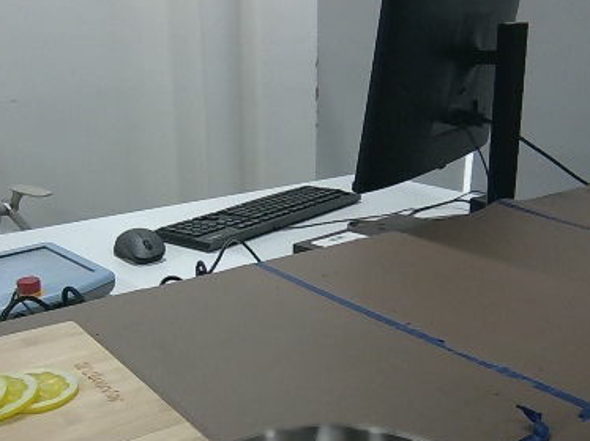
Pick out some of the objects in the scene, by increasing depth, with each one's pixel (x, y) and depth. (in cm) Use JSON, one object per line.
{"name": "yellow lemon slice", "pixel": [56, 386], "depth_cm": 48.4}
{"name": "black computer mouse", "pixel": [136, 246], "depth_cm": 114.2}
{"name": "black keyboard", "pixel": [210, 232], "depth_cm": 122.9}

